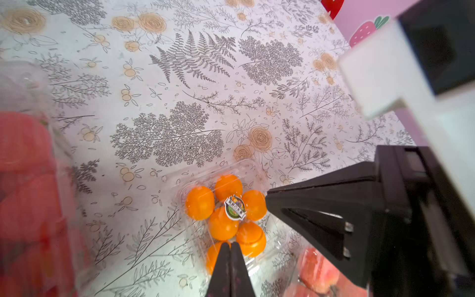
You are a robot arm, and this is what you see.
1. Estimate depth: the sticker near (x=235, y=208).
17.0 centimeters
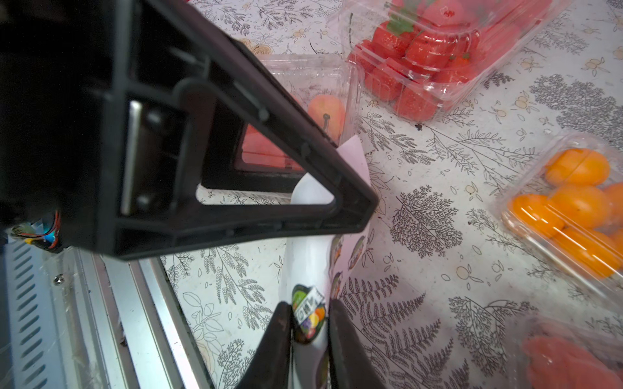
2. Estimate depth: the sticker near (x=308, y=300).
8.7 centimeters
